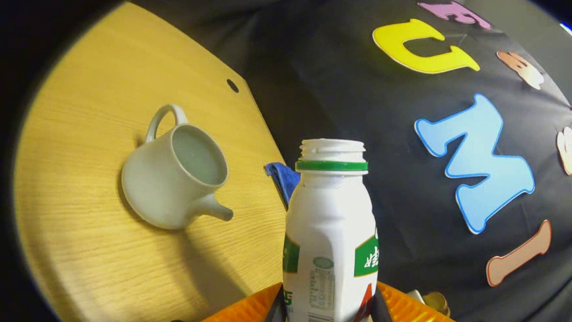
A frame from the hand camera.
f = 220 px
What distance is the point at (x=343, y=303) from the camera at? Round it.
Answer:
8 cm
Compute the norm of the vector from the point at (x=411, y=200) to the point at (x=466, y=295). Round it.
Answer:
39 cm
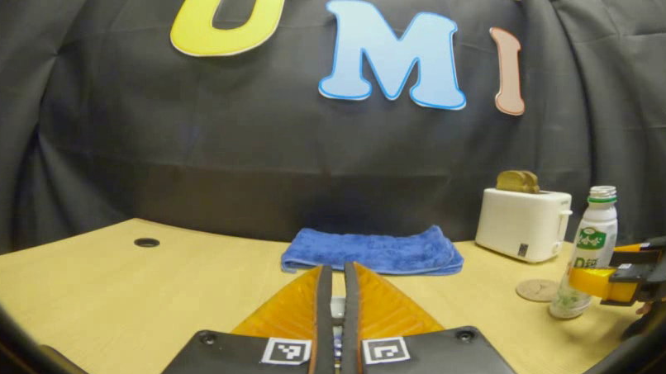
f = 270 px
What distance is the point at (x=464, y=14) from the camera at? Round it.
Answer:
56 cm
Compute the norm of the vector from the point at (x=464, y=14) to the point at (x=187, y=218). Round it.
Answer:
103 cm
